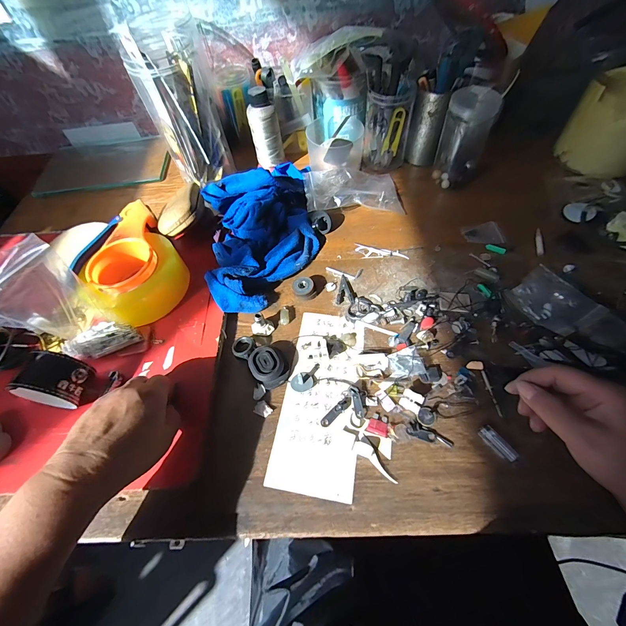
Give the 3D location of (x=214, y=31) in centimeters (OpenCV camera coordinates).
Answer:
(-16.6, -47.7, 51.2)

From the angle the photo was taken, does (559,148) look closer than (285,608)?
No

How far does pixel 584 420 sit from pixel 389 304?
20.9cm

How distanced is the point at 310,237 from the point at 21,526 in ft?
1.29

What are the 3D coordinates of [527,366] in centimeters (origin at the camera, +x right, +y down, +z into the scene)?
(22.9, 5.7, 32.1)

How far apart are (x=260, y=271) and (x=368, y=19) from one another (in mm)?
480

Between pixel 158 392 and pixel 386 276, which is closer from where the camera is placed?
pixel 158 392

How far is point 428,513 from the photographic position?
0.840 ft

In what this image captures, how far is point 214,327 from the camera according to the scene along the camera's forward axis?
370 mm

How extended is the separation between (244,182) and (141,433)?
34.6 cm

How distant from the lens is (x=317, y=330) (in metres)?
0.37

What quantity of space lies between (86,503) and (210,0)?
0.69m

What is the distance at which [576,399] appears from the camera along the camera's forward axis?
24.4 centimetres

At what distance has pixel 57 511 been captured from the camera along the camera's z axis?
18.7 cm

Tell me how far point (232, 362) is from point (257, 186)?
0.25 metres

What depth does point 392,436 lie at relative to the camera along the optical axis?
0.29 m

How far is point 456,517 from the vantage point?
252mm

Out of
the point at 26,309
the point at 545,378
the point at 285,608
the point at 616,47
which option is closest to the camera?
the point at 545,378

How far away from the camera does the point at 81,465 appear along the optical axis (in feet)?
0.67

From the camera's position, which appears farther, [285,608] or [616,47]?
[616,47]

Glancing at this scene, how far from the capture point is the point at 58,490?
19.2 centimetres

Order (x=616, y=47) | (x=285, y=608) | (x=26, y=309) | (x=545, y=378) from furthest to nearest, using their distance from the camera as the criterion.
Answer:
1. (x=616, y=47)
2. (x=285, y=608)
3. (x=26, y=309)
4. (x=545, y=378)

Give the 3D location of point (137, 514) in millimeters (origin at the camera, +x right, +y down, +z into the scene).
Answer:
(-161, 185, 276)
